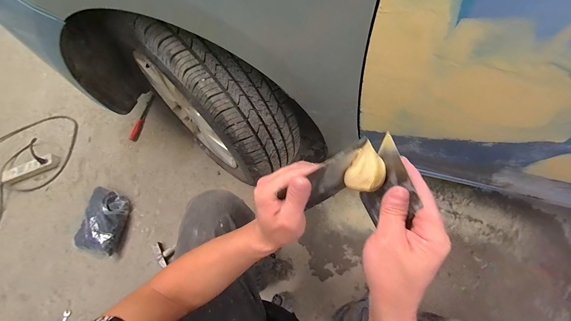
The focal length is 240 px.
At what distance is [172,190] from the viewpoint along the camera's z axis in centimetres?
93.8

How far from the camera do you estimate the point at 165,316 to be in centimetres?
31.4

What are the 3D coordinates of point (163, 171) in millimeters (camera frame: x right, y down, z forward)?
(-495, 46, 979)

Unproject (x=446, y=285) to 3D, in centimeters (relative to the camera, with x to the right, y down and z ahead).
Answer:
(49.9, 38.6, 74.3)

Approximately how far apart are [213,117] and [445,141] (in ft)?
1.512

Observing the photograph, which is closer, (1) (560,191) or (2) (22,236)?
(1) (560,191)

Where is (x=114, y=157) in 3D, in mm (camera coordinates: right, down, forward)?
(-724, -11, 1019)

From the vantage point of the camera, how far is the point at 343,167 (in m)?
0.253

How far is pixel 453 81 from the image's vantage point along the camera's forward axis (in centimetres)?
32.9

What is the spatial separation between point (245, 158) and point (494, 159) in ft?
1.672

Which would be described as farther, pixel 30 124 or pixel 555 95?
pixel 30 124

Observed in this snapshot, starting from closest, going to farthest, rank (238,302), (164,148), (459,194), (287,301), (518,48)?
1. (518,48)
2. (238,302)
3. (287,301)
4. (459,194)
5. (164,148)

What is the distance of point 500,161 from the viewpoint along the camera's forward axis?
474 millimetres

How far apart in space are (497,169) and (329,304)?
58.9 cm

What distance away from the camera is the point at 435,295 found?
29.01 inches

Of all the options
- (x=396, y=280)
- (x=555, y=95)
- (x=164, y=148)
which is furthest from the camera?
(x=164, y=148)

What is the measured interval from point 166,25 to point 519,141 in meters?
0.639

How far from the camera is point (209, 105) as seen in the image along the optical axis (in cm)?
46.9

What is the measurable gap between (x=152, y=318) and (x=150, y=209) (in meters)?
0.696

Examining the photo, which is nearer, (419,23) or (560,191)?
(419,23)

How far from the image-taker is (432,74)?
330 millimetres

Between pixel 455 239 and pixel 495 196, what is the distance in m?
0.223

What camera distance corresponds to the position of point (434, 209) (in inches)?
8.19
